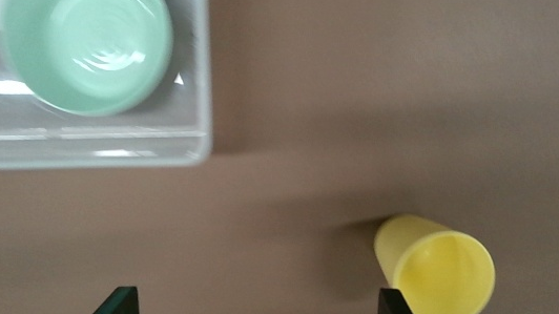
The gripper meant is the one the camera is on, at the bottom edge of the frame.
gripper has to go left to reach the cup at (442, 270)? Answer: no
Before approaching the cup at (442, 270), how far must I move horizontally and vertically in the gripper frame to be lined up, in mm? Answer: Go 146 millimetres right and 49 millimetres down.
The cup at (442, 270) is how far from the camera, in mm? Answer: The depth is 347 millimetres.
